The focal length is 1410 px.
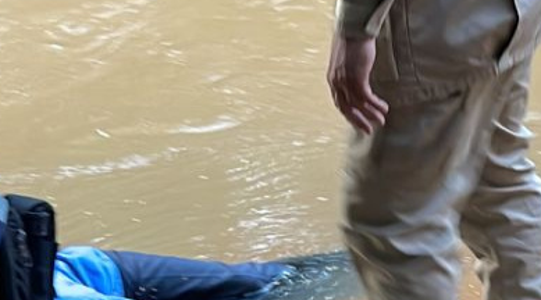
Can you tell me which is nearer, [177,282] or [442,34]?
[442,34]

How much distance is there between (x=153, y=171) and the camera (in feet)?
17.8

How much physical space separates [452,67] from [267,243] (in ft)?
7.68

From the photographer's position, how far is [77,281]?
4.47 m

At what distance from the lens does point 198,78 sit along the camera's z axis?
20.2ft

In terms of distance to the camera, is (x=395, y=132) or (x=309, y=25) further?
(x=309, y=25)

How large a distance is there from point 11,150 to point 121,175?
21.0 inches

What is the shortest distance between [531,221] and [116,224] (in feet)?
7.97

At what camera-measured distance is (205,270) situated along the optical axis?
4592 millimetres

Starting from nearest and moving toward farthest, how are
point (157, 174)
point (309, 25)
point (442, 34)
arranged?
point (442, 34), point (157, 174), point (309, 25)

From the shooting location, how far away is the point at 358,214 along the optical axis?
2.75m

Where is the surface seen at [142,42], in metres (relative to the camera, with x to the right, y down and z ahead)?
(-0.59, -0.50, 6.56)

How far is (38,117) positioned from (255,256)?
1.51 meters

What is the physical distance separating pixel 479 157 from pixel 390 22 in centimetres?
41

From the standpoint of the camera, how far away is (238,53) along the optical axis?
636cm

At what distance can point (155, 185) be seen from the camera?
17.5ft

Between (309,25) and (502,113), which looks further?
(309,25)

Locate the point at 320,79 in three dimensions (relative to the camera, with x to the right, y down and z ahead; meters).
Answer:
(0.22, -0.30, 6.06)

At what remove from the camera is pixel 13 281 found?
186 cm

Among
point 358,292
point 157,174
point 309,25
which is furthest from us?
point 309,25

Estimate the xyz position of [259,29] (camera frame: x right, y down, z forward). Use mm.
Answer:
(-52, -565, 6602)

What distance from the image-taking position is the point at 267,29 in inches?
260

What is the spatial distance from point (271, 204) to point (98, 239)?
2.09 ft
